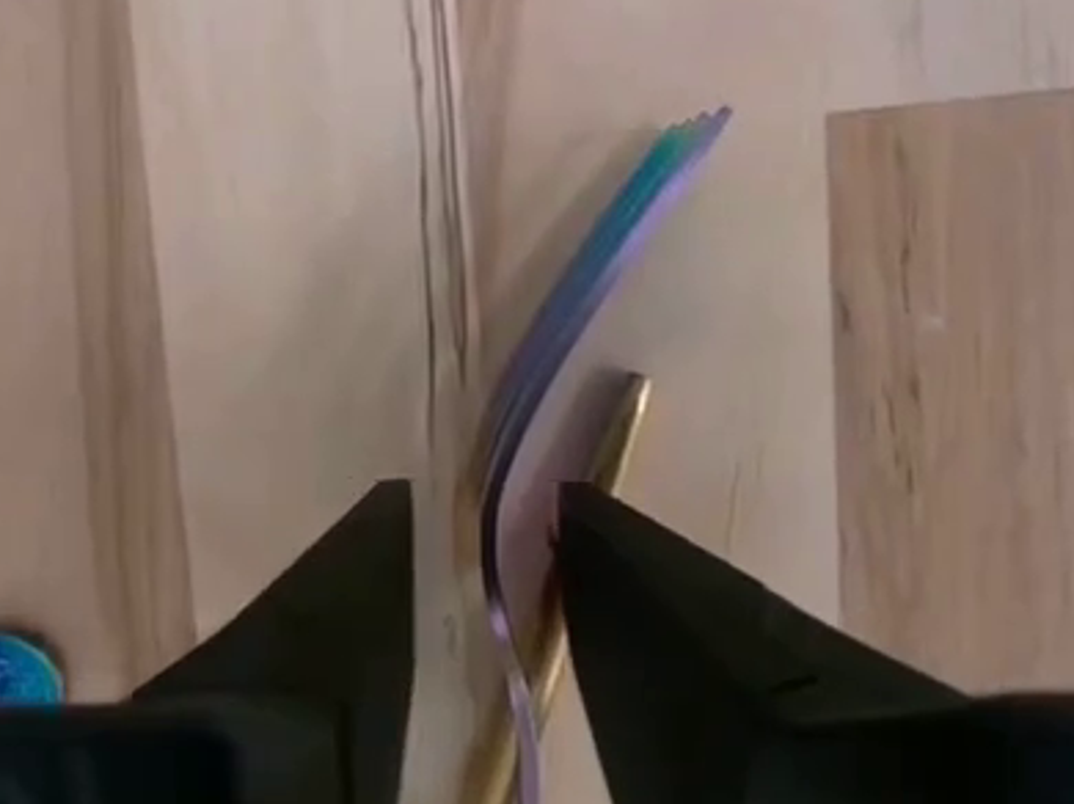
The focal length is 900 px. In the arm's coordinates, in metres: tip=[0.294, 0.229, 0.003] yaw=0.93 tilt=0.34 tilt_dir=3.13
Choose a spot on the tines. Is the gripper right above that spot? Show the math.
Tines: at (689, 133)
Spot straight below the gripper: (504, 500)
Offset right in the image ≈ 0.022 m
Offset up in the image ≈ 0.046 m
Image right, in the arm's axes = (cos(yaw), sin(yaw)) = (cos(0.93), sin(0.93)) = (0.598, 0.802)
Image up, in the arm's axes = (-sin(yaw), cos(yaw)) = (-0.802, 0.598)
Move = offset right × image right + offset up × image up = 0.022 × (0.598, 0.802) + 0.046 × (-0.802, 0.598) = (-0.024, 0.045) m
Goal = tip + move = (0.294, 0.229) + (-0.024, 0.045) = (0.270, 0.274) m
Distance to move = √((-0.024)² + 0.045²) = 0.051 m
Lined up (within 0.02 m)? 0.051 ≥ 0.02, so no
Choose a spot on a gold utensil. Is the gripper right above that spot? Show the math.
Gold utensil: at (623, 430)
Spot straight below the gripper: (504, 500)
Offset right in the image ≈ 0.015 m
Offset up in the image ≈ 0.010 m
Image right, in the arm's axes = (cos(yaw), sin(yaw)) = (cos(0.93), sin(0.93)) = (0.598, 0.802)
Image up, in the arm's axes = (-sin(yaw), cos(yaw)) = (-0.802, 0.598)
Move = offset right × image right + offset up × image up = 0.015 × (0.598, 0.802) + 0.010 × (-0.802, 0.598) = (0.001, 0.018) m
Goal = tip + move = (0.294, 0.229) + (0.001, 0.018) = (0.295, 0.247) m
Distance to move = √(0.001² + 0.018²) = 0.018 m
Lined up (within 0.02 m)? 0.018 < 0.02, so yes
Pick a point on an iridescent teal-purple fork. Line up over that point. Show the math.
Iridescent teal-purple fork: at (576, 279)
Spot straight below the gripper: (504, 500)
Offset right in the image ≈ 0.009 m
Offset up in the image ≈ 0.028 m
Image right, in the arm's axes = (cos(yaw), sin(yaw)) = (cos(0.93), sin(0.93)) = (0.598, 0.802)
Image up, in the arm's axes = (-sin(yaw), cos(yaw)) = (-0.802, 0.598)
Move = offset right × image right + offset up × image up = 0.009 × (0.598, 0.802) + 0.028 × (-0.802, 0.598) = (-0.017, 0.024) m
Goal = tip + move = (0.294, 0.229) + (-0.017, 0.024) = (0.277, 0.253) m
Distance to move = √((-0.017)² + 0.024²) = 0.029 m
Lined up before the move (within 0.02 m)? 0.029 ≥ 0.02, so no
